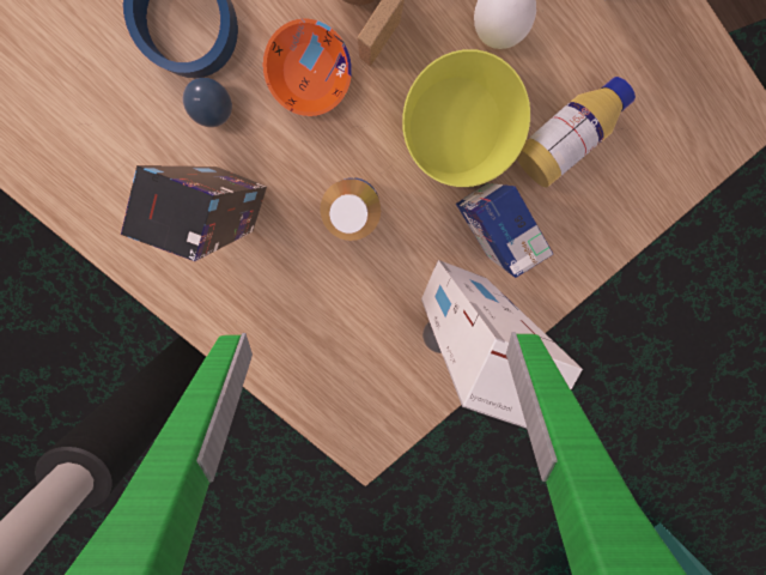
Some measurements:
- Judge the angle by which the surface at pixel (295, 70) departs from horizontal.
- 0 deg
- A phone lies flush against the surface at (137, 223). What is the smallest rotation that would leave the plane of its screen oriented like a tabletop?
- 0 deg
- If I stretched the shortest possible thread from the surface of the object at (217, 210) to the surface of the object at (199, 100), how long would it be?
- 4 cm
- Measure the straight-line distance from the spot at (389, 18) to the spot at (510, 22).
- 10 cm
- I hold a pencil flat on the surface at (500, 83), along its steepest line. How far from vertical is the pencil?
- 12 deg
